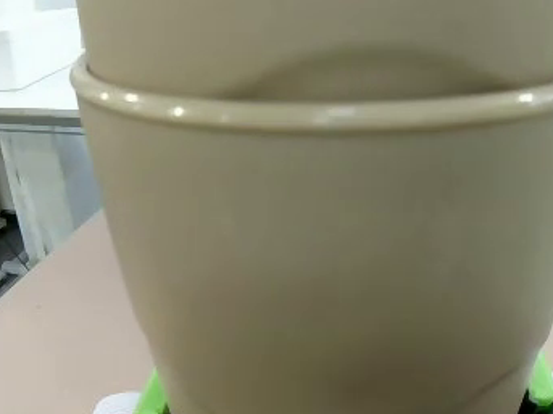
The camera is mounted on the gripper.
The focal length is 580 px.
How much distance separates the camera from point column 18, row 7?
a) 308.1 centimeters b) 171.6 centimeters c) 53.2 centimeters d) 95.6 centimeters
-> b
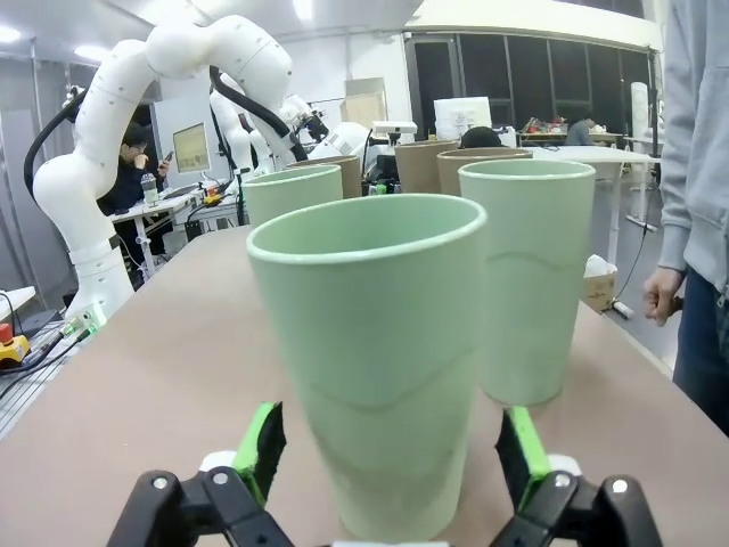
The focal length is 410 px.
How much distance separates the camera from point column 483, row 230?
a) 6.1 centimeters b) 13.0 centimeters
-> b
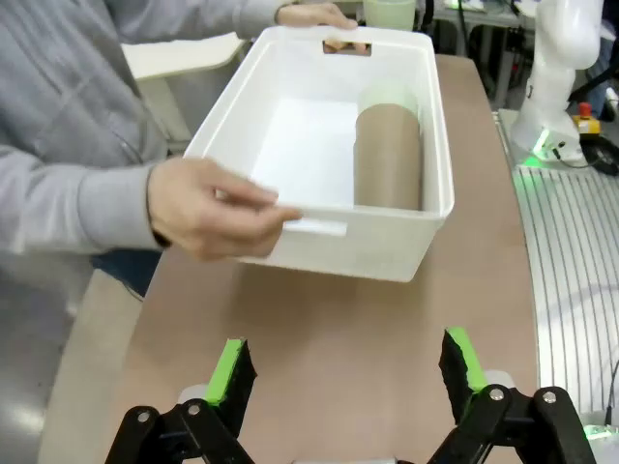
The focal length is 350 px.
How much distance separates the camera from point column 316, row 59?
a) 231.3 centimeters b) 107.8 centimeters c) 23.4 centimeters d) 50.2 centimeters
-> d
